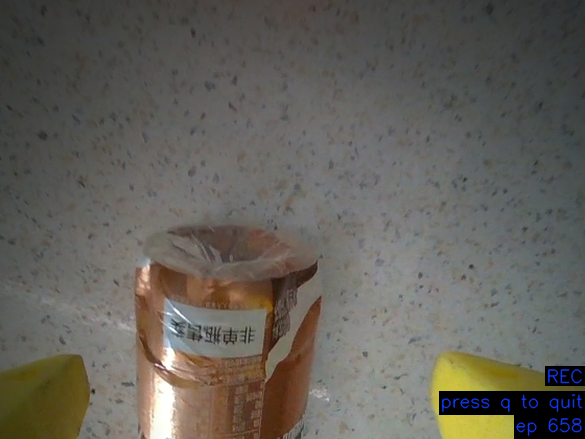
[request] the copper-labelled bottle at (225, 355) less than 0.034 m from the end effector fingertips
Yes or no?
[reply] yes
